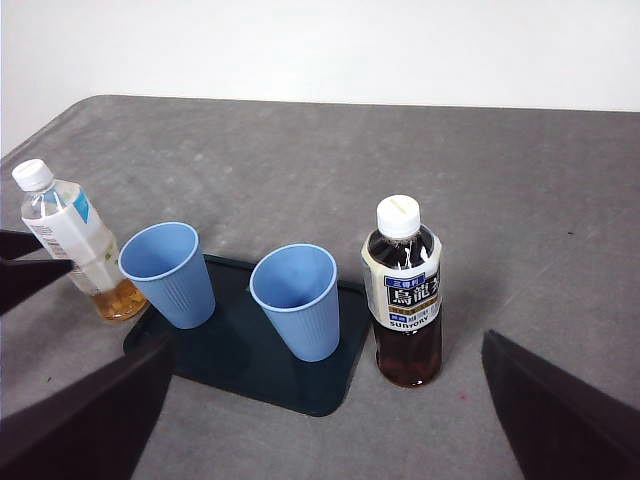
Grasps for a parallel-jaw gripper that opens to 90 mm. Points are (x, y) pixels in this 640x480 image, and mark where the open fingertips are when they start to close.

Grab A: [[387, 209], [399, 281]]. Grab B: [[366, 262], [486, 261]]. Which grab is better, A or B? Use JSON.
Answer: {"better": "A", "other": "slips"}

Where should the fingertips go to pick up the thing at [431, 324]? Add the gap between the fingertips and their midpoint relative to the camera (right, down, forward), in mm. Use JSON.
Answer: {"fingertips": [[345, 245], [458, 240]], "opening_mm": 83, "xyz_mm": [54, 3, 337]}

